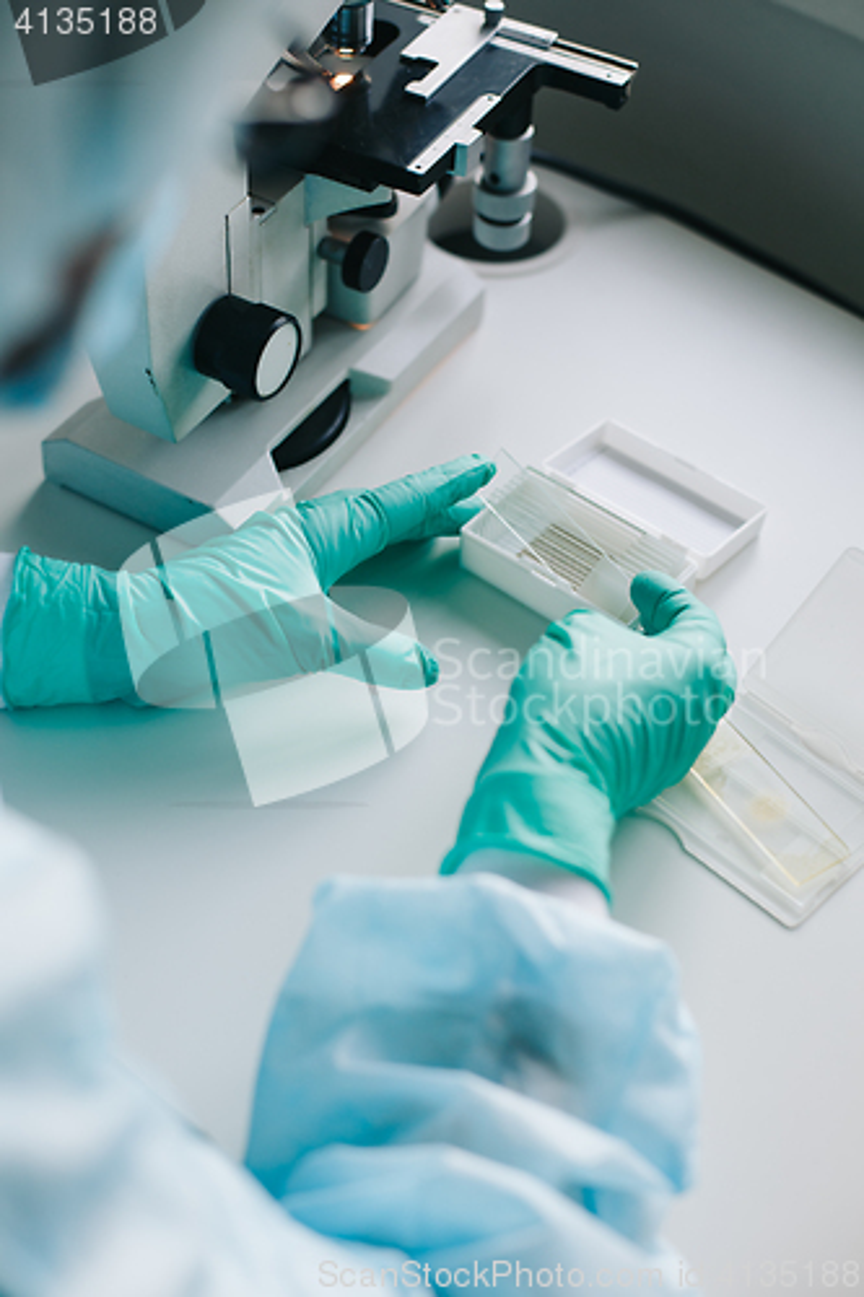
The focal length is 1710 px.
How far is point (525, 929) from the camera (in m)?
0.58
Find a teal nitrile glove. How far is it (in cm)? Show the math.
Position in the image: (600, 730)
Opposite edges: (452, 872), (704, 605)
Span in the image = sqrt((704 - 452)^2 + (872 - 605)^2) = 367 px
Real span: about 15.1 cm
Depth = focal length * real span / span in the image = 1710 * 15.1 / 367 = 70.4 cm
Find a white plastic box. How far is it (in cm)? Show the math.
Position in the image: (613, 517)
Opposite edges: (463, 540), (764, 507)
Span in the image = sqrt((764 - 463)^2 + (540 - 507)^2) = 303 px
Real span: about 14.5 cm
Depth = focal length * real span / span in the image = 1710 * 14.5 / 303 = 81.8 cm
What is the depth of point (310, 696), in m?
0.76
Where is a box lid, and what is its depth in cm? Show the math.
Position in the image: (660, 494)
Opposite edges: (564, 447), (751, 538)
Span in the image = sqrt((751 - 564)^2 + (538 - 447)^2) = 208 px
Real span: about 10.3 cm
Depth = focal length * real span / span in the image = 1710 * 10.3 / 208 = 84.7 cm
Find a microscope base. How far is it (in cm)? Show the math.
Position in the image: (260, 429)
Opposite edges: (89, 496), (478, 315)
Span in the image = sqrt((478 - 89)^2 + (496 - 315)^2) = 429 px
Real span: about 20.8 cm
Depth = focal length * real span / span in the image = 1710 * 20.8 / 429 = 82.9 cm
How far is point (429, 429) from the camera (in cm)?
88.1
